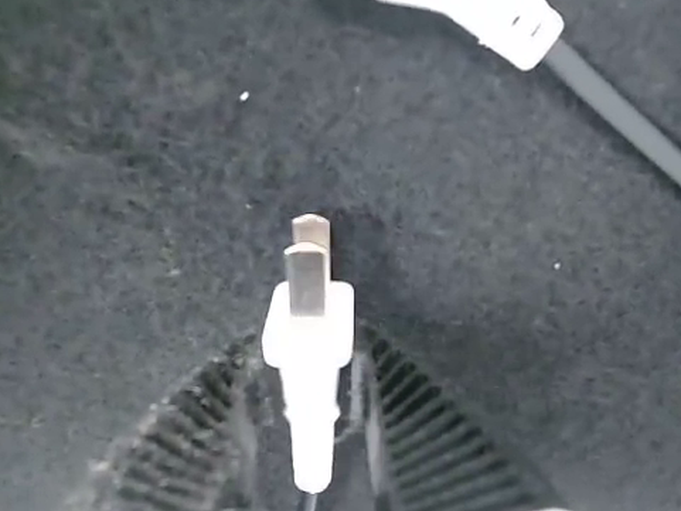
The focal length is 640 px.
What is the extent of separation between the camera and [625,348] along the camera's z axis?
12.3 centimetres

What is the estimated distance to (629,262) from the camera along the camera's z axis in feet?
0.381

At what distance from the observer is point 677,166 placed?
108mm

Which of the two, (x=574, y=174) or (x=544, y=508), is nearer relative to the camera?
(x=544, y=508)

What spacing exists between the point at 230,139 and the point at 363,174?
0.077ft

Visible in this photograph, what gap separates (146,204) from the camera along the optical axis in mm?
116

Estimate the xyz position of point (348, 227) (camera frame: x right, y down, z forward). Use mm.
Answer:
(2, -5, 116)

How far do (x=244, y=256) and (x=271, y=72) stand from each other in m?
0.033

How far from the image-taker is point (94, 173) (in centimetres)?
11.4

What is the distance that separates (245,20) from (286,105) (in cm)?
1.4

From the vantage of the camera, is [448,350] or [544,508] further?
[448,350]

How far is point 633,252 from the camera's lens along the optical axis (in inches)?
4.54

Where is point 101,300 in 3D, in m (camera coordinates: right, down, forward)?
(-0.045, 0.009, 0.123)

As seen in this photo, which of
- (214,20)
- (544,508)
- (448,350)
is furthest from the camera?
(448,350)

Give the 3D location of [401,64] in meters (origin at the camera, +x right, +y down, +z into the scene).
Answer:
(0.010, -0.031, 0.105)

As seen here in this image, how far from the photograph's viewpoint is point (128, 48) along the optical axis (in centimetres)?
10.6

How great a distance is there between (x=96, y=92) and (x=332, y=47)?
4.0 cm

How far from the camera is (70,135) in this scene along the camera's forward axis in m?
0.111

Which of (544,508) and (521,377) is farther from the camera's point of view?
(521,377)

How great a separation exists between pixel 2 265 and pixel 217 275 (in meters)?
0.039

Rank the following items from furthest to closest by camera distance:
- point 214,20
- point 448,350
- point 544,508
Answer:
1. point 448,350
2. point 214,20
3. point 544,508

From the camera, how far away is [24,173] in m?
0.114
